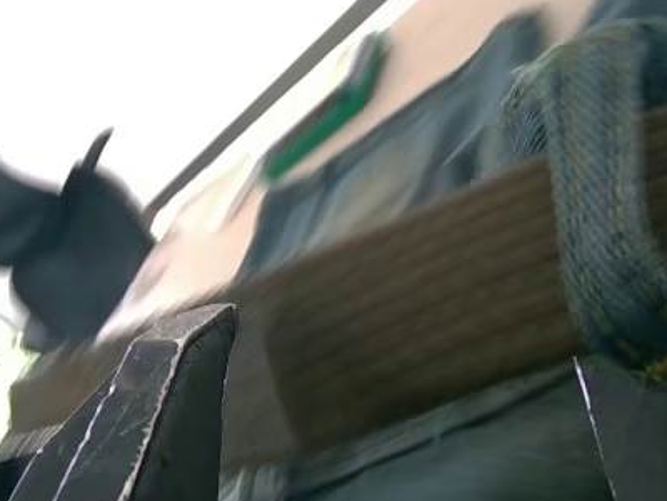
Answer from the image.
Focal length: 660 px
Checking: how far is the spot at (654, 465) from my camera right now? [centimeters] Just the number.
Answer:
7.5
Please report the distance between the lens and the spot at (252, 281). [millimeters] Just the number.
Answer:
115
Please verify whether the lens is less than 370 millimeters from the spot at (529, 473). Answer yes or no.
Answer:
Yes
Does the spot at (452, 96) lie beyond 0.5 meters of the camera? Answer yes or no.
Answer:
No
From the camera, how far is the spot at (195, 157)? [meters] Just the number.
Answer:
1.119
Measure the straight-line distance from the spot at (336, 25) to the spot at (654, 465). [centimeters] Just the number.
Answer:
89.0
